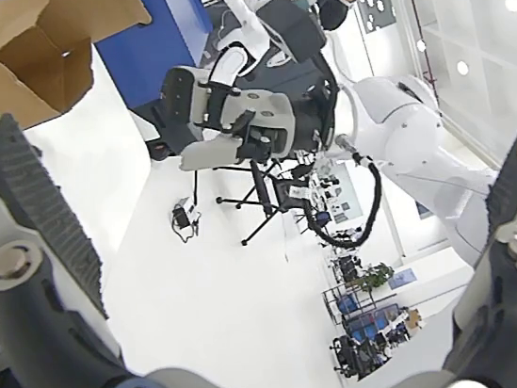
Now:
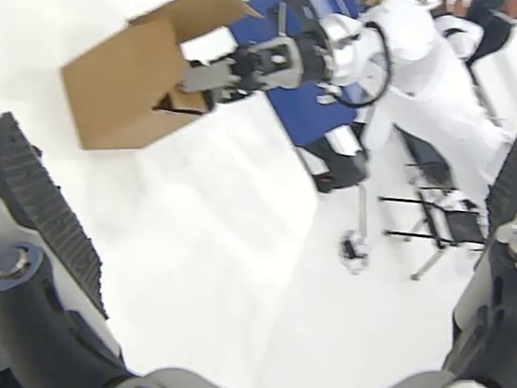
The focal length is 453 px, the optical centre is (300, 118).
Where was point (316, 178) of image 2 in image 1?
[149, 144]
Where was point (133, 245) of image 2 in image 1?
out of view
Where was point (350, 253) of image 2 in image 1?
[183, 221]
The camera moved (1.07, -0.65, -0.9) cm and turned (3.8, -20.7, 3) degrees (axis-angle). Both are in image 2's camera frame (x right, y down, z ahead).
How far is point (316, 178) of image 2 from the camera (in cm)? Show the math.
Same point in image 1: (149, 144)
Lens distortion: small
Corrected for the turn = (149, 144) rotated by (-3.8, 20.7, -3) degrees = (320, 176)
Disparity in x = 320 - 316 = 4 px, too small to triangulate
Depth ~ 289.1 cm
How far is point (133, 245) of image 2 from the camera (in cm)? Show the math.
Same point in image 1: out of view, so can't triangulate
Depth ~ 38.7 cm
